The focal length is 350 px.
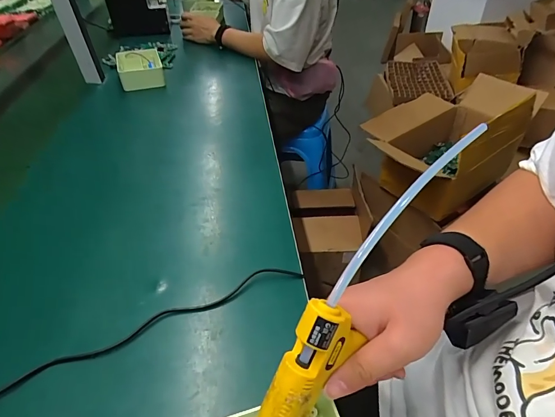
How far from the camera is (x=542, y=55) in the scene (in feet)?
4.656

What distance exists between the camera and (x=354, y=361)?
0.272 m

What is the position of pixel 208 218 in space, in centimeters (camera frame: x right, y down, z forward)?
(-10.4, 1.6, 52.0)

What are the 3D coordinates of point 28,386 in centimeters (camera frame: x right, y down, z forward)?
(-24.4, 17.5, 34.0)

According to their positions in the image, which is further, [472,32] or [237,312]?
[472,32]

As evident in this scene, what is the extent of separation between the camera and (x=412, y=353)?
0.267 m

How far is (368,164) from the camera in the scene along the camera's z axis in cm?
208.6

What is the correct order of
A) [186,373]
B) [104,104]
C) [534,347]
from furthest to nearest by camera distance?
1. [104,104]
2. [186,373]
3. [534,347]

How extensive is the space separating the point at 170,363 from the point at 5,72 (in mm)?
1212

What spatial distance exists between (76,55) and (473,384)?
40.47 inches

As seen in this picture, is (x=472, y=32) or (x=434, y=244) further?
(x=472, y=32)

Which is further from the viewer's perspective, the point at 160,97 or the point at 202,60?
the point at 202,60

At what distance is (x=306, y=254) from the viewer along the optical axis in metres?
1.088

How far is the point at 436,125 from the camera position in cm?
111.4

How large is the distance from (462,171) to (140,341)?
826mm

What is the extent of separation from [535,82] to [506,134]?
2.464 feet

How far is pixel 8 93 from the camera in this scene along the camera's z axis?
89.8 centimetres

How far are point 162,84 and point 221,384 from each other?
2.486ft

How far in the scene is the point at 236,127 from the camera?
2.391ft

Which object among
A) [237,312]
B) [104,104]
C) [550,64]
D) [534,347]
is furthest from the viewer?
[550,64]

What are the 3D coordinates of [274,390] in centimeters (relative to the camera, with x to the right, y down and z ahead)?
(-0.2, 13.6, 25.9)

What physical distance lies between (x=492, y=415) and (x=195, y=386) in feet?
0.869

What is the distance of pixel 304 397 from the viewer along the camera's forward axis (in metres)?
0.254
